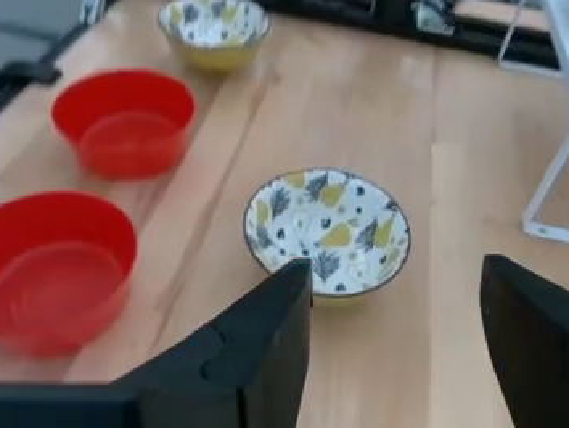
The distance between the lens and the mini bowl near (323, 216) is 0.429 metres.
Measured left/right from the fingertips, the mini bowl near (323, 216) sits 0.024 metres left.
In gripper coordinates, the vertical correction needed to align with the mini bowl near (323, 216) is 0.116 metres down.
